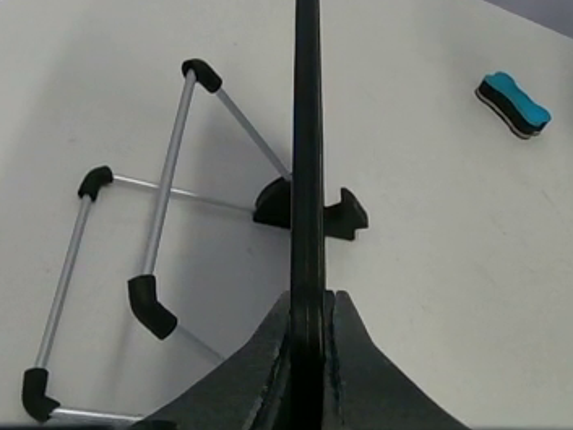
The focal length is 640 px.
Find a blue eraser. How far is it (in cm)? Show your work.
Pixel: (499, 91)
Opposite edges: (484, 78), (540, 130)
Size in the image = sqrt((540 - 484)^2 + (130 - 78)^2) = 76 px
Actual size: about 7.3 cm
Distance from the camera = focal length * actual size / size in the image = 640 * 7.3 / 76 = 61.5 cm
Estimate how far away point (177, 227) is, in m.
0.39
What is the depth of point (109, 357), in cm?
32.2
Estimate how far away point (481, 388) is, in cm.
39.9
